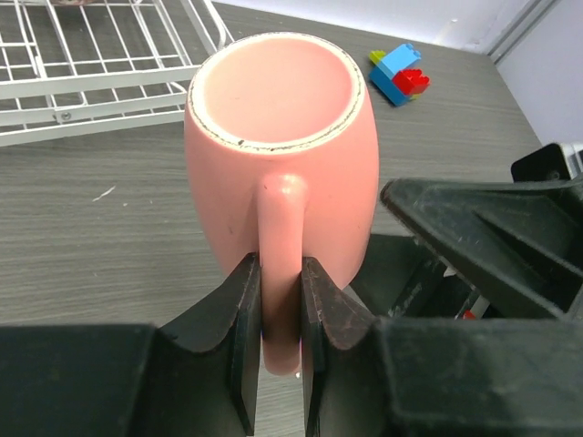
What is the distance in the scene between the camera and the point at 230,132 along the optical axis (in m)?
0.120

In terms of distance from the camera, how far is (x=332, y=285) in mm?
109

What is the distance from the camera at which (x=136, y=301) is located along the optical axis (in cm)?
32.6

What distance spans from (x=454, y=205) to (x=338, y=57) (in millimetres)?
77

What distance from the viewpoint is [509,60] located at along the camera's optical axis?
0.761 m

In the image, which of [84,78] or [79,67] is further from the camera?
[79,67]

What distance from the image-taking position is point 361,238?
15.4 centimetres

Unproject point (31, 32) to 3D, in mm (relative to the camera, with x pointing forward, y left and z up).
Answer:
(382, 257, 184)

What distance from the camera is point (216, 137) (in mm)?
115

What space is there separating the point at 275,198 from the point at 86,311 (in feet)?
0.867

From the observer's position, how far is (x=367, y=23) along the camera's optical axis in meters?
0.674

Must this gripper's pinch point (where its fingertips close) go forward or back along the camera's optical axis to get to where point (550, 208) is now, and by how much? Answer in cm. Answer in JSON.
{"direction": "forward", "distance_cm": 2.3}

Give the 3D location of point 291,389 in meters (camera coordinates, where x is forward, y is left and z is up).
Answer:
(0.333, 0.000, -0.145)

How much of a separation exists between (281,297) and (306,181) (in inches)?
1.52

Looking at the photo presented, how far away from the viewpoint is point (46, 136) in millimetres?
320

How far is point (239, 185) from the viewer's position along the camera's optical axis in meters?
0.121

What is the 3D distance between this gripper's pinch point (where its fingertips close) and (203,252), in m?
0.232

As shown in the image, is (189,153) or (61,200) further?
(61,200)

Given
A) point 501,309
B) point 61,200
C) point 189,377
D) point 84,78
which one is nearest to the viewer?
point 189,377

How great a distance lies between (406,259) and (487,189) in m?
0.095

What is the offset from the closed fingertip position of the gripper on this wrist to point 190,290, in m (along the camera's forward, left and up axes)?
(0.197, 0.084, -0.045)

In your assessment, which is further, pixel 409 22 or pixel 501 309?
pixel 409 22

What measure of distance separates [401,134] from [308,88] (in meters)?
0.456

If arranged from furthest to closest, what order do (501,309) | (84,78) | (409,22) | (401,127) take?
(409,22), (401,127), (84,78), (501,309)

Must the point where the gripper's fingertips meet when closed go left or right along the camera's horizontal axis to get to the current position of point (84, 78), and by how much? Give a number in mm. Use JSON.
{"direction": "left", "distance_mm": 148}

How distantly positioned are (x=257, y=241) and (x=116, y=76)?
0.237 meters

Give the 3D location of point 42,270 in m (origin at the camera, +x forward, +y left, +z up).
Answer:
(0.313, 0.201, -0.042)
